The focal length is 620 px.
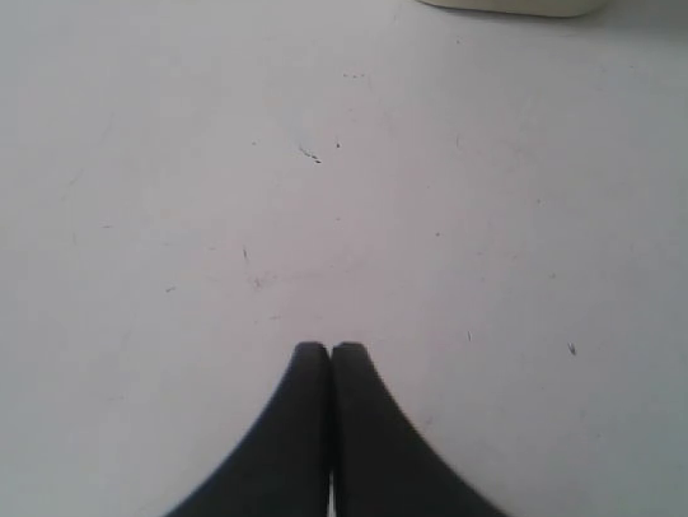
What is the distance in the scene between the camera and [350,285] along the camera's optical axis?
26.3cm

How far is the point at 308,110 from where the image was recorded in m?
0.331

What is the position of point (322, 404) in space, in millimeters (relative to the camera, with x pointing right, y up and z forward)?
(-3, -21, 93)

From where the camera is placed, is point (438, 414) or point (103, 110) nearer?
point (438, 414)

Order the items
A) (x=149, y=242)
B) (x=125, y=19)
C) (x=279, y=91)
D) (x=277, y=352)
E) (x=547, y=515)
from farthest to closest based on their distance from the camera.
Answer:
(x=125, y=19) > (x=279, y=91) > (x=149, y=242) > (x=277, y=352) > (x=547, y=515)

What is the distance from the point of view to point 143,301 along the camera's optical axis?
0.817 feet

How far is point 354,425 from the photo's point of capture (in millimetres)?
87

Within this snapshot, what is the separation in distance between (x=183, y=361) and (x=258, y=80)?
0.175m

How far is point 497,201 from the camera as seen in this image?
30.1 centimetres

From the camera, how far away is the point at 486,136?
330 millimetres

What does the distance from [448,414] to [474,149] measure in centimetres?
14.7

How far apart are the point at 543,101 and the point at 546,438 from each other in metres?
0.199

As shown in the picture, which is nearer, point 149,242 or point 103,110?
point 149,242

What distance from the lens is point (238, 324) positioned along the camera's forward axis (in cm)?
24.7

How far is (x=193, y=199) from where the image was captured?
0.935ft

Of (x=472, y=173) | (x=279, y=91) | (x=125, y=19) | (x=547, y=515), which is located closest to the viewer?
(x=547, y=515)

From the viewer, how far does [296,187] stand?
295mm

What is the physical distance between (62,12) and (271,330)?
25.9 cm

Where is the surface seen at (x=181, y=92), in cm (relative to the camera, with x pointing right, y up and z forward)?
(-8.8, 9.0, 33.2)

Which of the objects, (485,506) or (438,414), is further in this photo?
(438,414)

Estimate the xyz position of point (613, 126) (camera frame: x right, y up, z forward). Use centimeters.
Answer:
(14.6, 7.2, 34.4)

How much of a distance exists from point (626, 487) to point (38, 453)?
19.8 cm

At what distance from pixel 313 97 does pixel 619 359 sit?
0.645 ft
